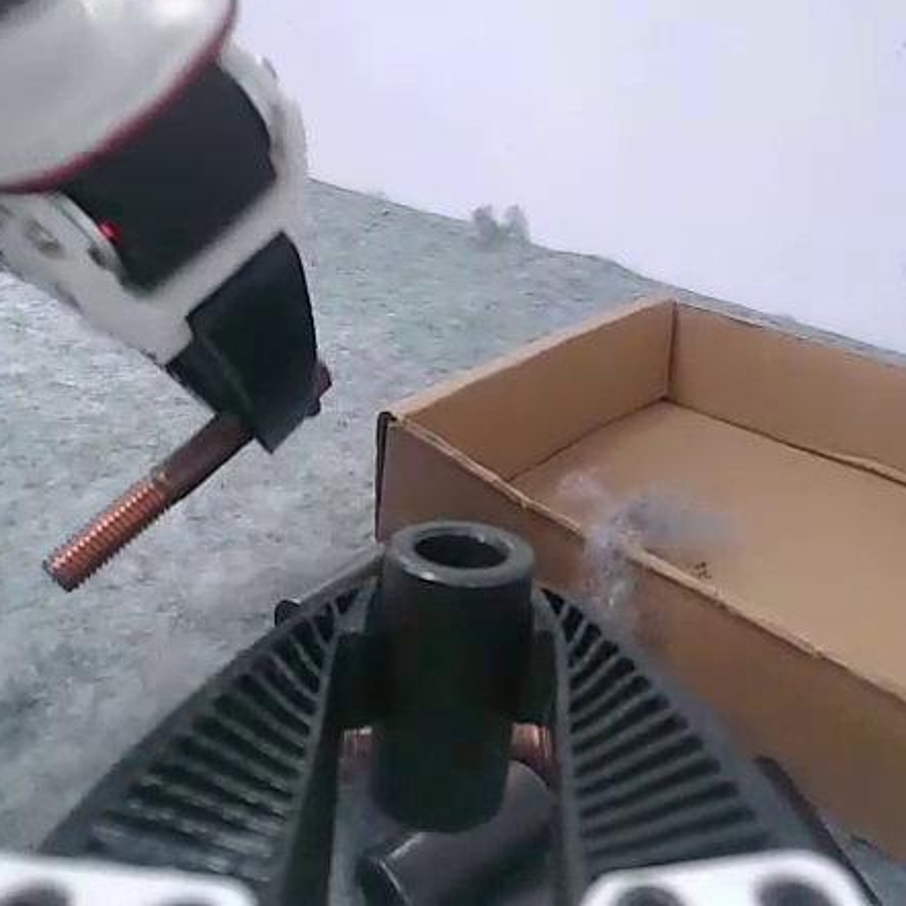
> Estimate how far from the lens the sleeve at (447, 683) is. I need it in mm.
107 mm
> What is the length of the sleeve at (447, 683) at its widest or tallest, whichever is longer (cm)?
3.7 cm
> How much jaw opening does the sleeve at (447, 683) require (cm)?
1.8 cm
